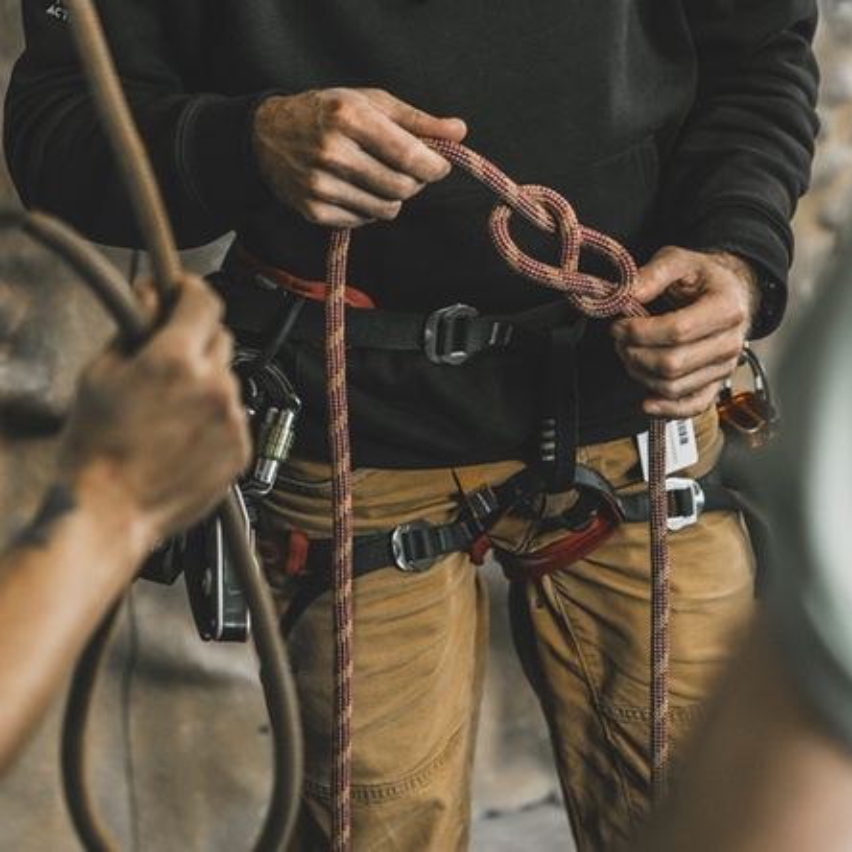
Input: What distance separates the climbing harness seen at (478, 530) from the camera?
Output: approx. 6 ft
